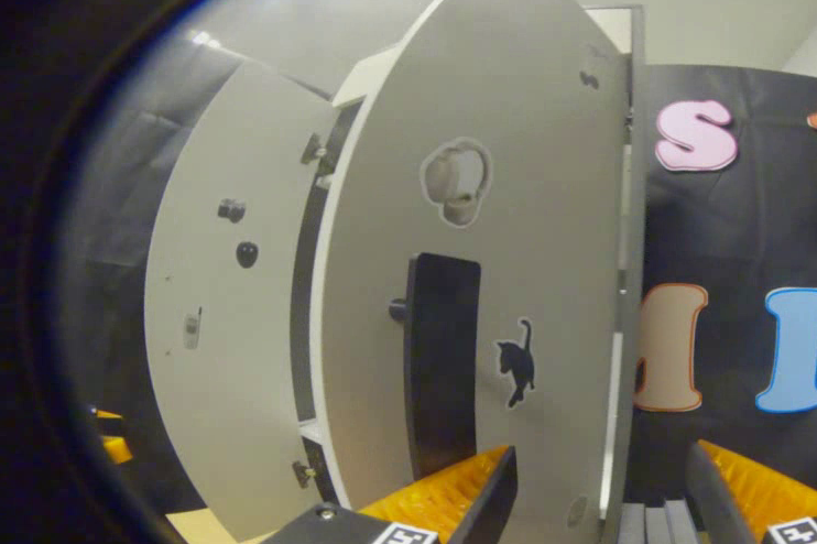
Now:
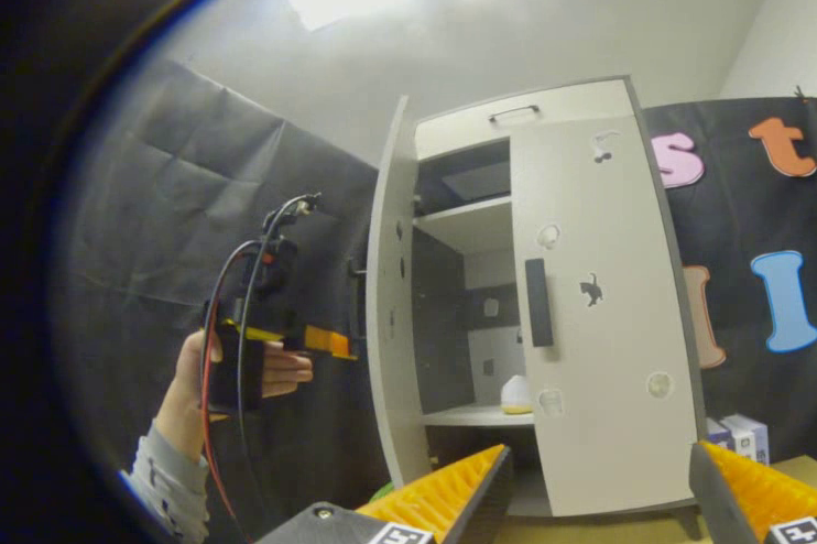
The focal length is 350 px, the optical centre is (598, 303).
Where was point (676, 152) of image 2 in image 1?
[704, 125]
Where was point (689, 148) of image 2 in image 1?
[724, 123]
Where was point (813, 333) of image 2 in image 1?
out of view
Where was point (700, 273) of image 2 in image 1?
[696, 295]
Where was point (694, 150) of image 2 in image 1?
[729, 127]
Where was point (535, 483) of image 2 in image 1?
hidden
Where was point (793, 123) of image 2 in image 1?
out of view
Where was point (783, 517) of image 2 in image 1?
on the gripper
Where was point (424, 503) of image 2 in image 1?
on the gripper
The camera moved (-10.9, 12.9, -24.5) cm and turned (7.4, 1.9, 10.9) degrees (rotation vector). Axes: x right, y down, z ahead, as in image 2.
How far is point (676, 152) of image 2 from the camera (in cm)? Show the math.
Match in image 1: (704, 125)
Lens distortion: too large to triangulate
Depth ≈ 104.4 cm
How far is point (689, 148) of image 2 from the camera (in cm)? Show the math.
Match in image 1: (724, 123)
Lens distortion: too large to triangulate
Depth ≈ 103.6 cm
